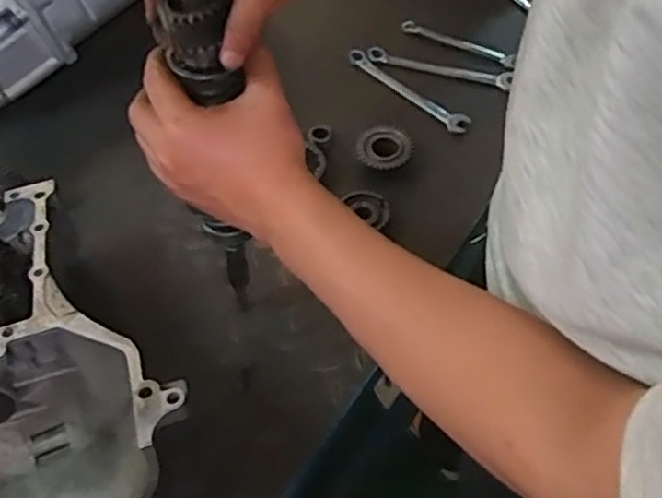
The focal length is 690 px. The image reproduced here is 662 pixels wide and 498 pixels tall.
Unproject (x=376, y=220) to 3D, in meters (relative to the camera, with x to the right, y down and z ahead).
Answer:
(0.047, -0.029, 0.716)

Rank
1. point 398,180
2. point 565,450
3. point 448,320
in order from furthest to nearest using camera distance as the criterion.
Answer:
point 398,180, point 448,320, point 565,450

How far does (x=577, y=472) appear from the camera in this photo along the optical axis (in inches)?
11.37

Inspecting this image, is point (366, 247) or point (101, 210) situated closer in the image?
point (366, 247)

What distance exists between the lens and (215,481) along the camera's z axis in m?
0.588

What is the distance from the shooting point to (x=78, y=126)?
839mm

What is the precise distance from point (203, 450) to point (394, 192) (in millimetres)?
325

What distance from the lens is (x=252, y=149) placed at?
0.420 m

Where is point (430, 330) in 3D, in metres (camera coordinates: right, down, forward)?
(0.053, 0.043, 0.363)

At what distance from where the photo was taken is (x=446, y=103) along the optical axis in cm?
82.3

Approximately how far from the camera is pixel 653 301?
0.878ft

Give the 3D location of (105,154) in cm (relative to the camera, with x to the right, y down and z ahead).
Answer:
(-26.5, -11.1, 81.2)

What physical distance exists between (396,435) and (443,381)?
0.724m

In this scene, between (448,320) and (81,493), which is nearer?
(448,320)

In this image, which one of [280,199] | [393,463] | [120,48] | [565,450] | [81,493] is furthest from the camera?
[393,463]

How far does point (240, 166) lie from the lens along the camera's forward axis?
1.362 ft

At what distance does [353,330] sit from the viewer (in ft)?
1.286

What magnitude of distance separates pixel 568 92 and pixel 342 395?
40.0 centimetres

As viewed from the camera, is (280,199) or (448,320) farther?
(280,199)

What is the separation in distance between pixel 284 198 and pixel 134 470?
258 millimetres

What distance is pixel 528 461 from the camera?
0.302m

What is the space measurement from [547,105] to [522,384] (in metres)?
0.130
